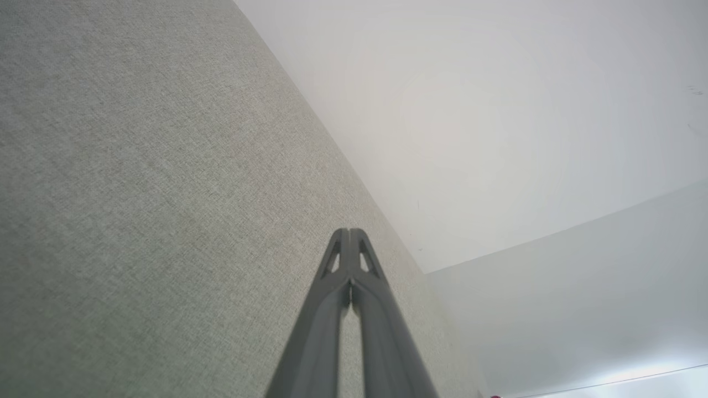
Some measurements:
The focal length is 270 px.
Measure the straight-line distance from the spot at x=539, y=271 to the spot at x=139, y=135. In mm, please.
around 907 mm
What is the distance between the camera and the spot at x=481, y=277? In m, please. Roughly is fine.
around 0.85 m
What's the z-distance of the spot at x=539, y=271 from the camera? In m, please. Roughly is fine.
around 0.74 m
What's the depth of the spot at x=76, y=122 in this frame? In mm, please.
around 141 mm
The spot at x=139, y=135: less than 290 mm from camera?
yep
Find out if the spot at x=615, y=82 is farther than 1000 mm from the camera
nope
